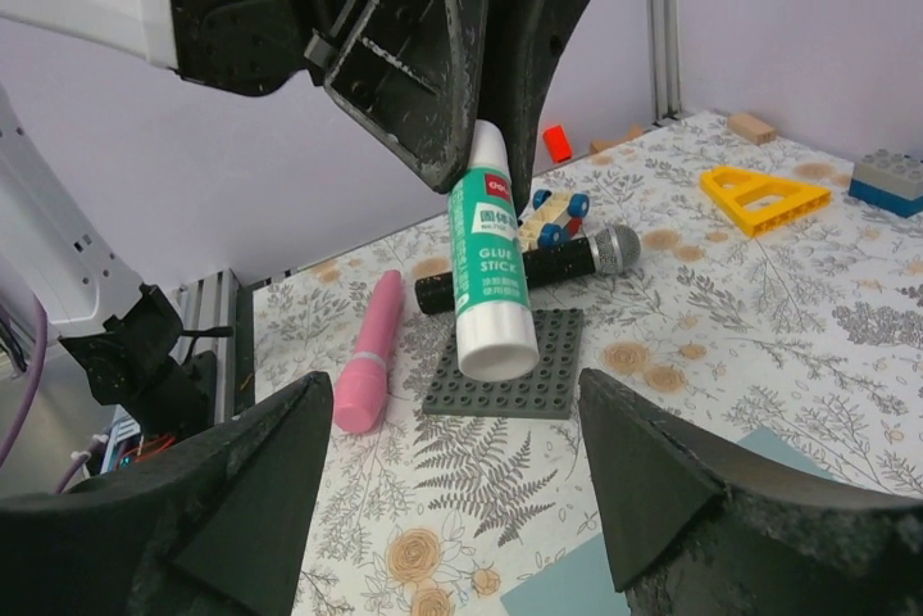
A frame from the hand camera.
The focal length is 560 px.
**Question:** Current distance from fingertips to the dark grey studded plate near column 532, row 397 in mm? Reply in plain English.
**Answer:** The distance separating the dark grey studded plate from the fingertips is 322 mm.

